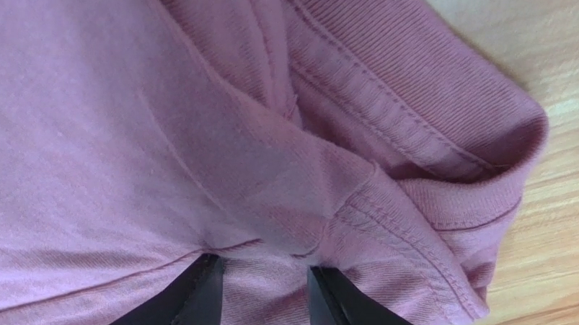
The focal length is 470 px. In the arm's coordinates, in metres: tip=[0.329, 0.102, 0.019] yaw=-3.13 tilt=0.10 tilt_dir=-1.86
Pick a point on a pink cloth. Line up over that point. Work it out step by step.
Pink cloth: at (100, 114)
Going straight down, the gripper lands at: (263, 262)
Offset right in the picture: about -0.036 m
Offset up in the picture: about 0.060 m
Picture right, in the arm's axes = (cos(yaw), sin(yaw)) = (cos(-3.13), sin(-3.13)) = (-1.000, -0.012)
Picture up, in the arm's axes = (-sin(yaw), cos(yaw)) = (0.012, -1.000)
Move = offset right * picture right + offset up * picture up = -0.036 * (-1.000, -0.012) + 0.060 * (0.012, -1.000) = (0.037, -0.060) m
Target = tip + move = (0.329, 0.102) + (0.037, -0.060) = (0.366, 0.042) m
Distance to move = sqrt(0.037^2 + (-0.060)^2) = 0.070 m
Lined up already (within 0.02 m)? 0.070 >= 0.02, so no
